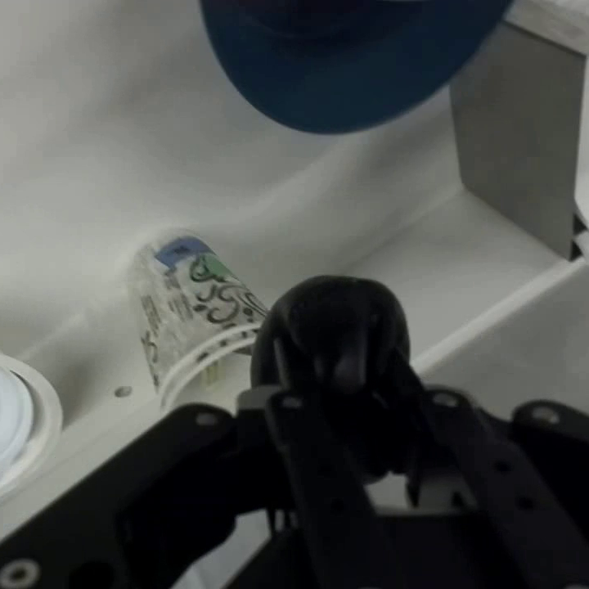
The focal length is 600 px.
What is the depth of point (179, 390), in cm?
30.4
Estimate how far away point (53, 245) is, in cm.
36.3
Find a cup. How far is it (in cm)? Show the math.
Pixel: (198, 307)
Edge pixels: (140, 335), (264, 306)
Apparent size = sqrt((264 - 140)^2 + (335 - 306)^2) = 127 px
Actual size ≈ 7.4 cm
Distance = focal length * actual size / apparent size = 600 * 7.4 / 127 = 35.0 cm
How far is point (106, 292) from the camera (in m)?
0.406
